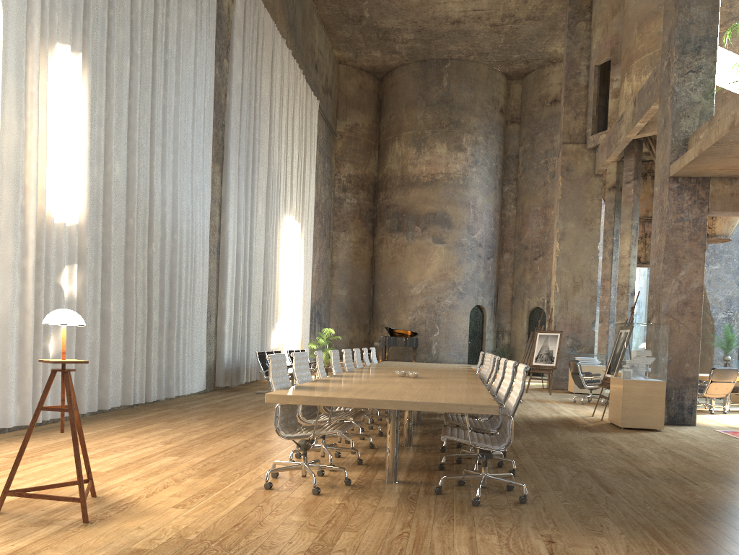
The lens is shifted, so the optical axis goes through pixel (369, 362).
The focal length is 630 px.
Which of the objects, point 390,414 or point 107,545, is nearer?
point 107,545

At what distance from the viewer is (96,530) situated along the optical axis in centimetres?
367

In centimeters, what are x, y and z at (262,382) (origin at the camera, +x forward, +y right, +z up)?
(1558, -263, -47)

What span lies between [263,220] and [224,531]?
40.2 feet

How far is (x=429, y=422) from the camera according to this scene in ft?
30.1

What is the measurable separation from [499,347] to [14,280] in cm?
1987

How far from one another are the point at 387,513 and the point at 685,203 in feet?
26.6

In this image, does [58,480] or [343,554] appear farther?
[58,480]

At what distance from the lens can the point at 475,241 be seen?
23878mm

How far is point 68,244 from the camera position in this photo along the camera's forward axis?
25.0ft

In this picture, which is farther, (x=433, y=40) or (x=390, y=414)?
(x=433, y=40)

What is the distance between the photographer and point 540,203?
23.8 metres

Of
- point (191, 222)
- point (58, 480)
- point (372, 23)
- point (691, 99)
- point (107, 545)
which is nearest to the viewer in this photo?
point (107, 545)

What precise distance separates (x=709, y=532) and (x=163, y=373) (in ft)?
27.0

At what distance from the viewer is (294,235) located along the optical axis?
17.9 metres

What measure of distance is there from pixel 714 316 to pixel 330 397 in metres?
14.6

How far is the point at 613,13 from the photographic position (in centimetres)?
1581

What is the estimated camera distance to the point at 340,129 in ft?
79.6

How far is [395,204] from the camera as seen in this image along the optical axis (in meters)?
24.3

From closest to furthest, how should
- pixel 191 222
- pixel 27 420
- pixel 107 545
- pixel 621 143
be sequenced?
pixel 107 545 → pixel 27 420 → pixel 191 222 → pixel 621 143

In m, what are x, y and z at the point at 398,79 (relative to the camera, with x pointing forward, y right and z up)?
(24.21, 1.09, 10.81)

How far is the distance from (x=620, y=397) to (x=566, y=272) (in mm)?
8223

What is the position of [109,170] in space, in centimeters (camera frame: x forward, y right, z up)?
(838, -344, 255)
